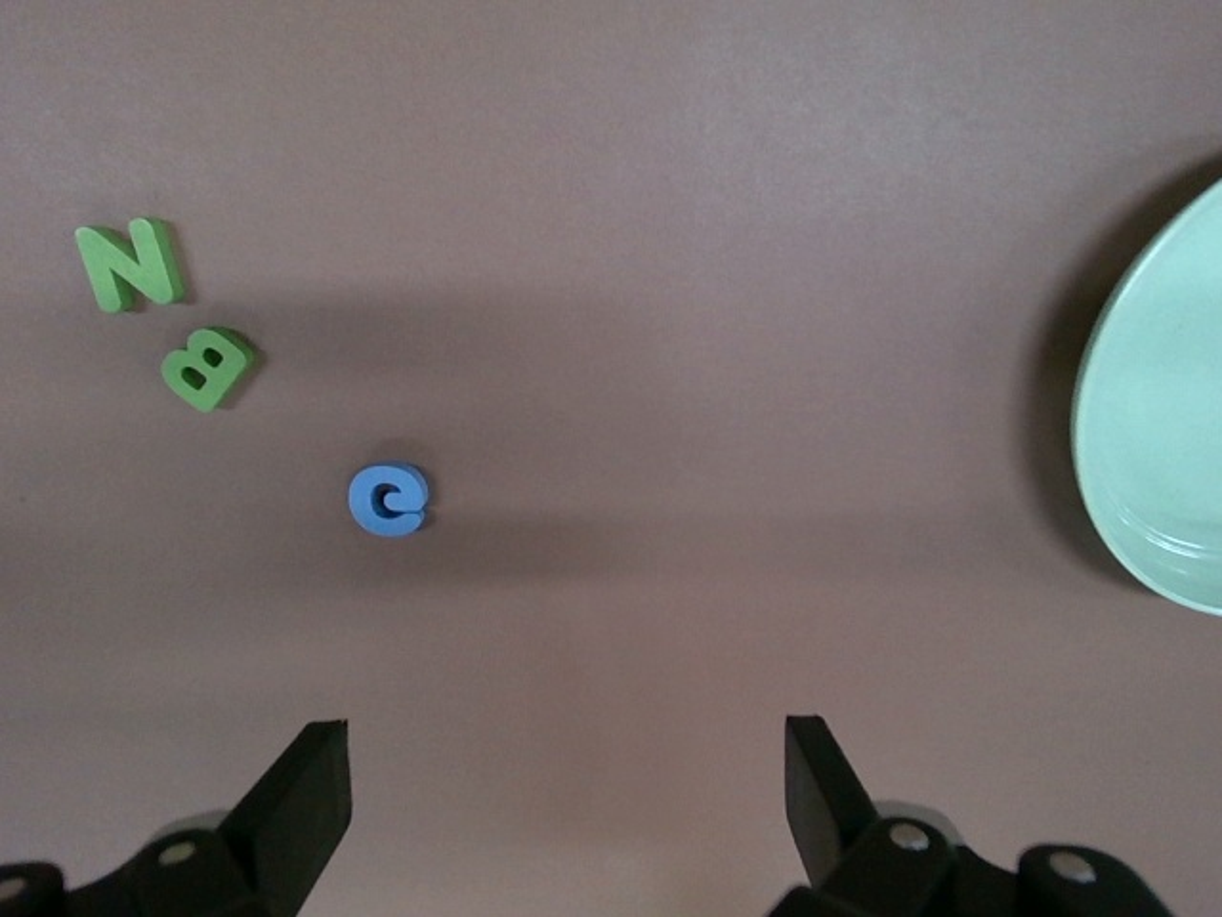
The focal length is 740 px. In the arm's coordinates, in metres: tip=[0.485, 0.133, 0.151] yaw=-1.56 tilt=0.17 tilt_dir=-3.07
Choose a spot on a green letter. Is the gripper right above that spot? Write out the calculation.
Green letter: pixel (121, 266)
Going straight down, the gripper lands at: (581, 497)
Gap right in the image ≈ -0.170 m
Gap up in the image ≈ 0.098 m
Image right, in the arm's axes = (cos(yaw), sin(yaw)) = (cos(-1.56), sin(-1.56)) = (0.011, -1.000)
Image up, in the arm's axes = (-sin(yaw), cos(yaw)) = (1.000, 0.011)
Move = gap right × image right + gap up × image up = -0.170 × (0.011, -1.000) + 0.098 × (1.000, 0.011) = (0.096, 0.171) m
New position = tip + move = (0.485, 0.133) + (0.096, 0.171) = (0.581, 0.304) m
Length of the move = √(0.096² + 0.171²) = 0.196 m
Lined up (within 0.02 m)? 0.196 ≥ 0.02, so no
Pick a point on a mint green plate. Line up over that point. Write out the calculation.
Mint green plate: pixel (1148, 400)
Going straight down, the gripper lands at: (581, 497)
Gap right in the image ≈ 0.238 m
Gap up in the image ≈ 0.039 m
Image right, in the arm's axes = (cos(yaw), sin(yaw)) = (cos(-1.56), sin(-1.56)) = (0.011, -1.000)
Image up, in the arm's axes = (-sin(yaw), cos(yaw)) = (1.000, 0.011)
Move = gap right × image right + gap up × image up = 0.238 × (0.011, -1.000) + 0.039 × (1.000, 0.011) = (0.042, -0.238) m
New position = tip + move = (0.485, 0.133) + (0.042, -0.238) = (0.527, -0.105) m
Length of the move = √(0.042² + (-0.238)²) = 0.242 m
Already lined up (within 0.02 m)? 0.242 ≥ 0.02, so no
